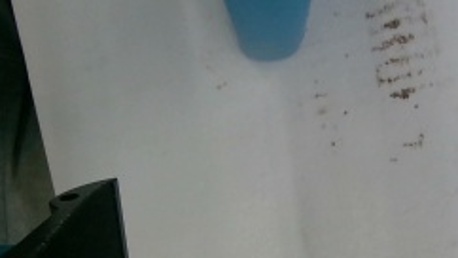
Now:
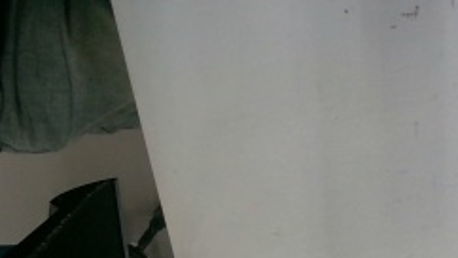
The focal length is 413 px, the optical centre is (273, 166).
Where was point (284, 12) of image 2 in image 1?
[256, 148]
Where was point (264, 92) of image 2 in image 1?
[234, 246]
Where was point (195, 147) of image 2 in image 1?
out of view
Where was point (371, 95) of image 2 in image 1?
[373, 245]
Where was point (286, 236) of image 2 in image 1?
out of view
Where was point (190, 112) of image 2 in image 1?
out of view
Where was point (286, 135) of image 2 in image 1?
out of view
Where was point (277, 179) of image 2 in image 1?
out of view
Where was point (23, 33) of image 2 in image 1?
out of view
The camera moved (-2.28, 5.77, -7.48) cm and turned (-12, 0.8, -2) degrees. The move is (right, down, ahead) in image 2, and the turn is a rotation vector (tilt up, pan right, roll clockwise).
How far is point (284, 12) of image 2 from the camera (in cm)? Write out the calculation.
Match in image 1: (256, 148)
Lens distortion: small
Without the rotation = (256, 148) rotated by (12, -0.8, 2) degrees = (252, 58)
Shift in y = 58 − 12 = 46 px
Pixels from centre = 58 − 166 = -108 px
Depth = (focal length × move down − pixels from centre × move ahead) ÷ shift = (413 × 5.77 − (-108) × (-7.48)) ÷ 46 = (2383.01 − 807.84) ÷ 46 = 1575.17 ÷ 46 = 34.2 cm
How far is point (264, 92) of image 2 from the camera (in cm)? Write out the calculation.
Match in image 1: (234, 246)
Lens distortion: small
Without the rotation = (234, 246) rotated by (12, -0.8, 2) degrees = (228, 157)
Shift in y = 157 − 92 = 65 px
Pixels from centre = 157 − 166 = -9 px
Depth = (focal length × move down − pixels from centre × move ahead) ÷ shift = (413 × 5.77 − (-9) × (-7.48)) ÷ 65 = (2383.01 − 67.32) ÷ 65 = 2315.69 ÷ 65 = 35.6 cm
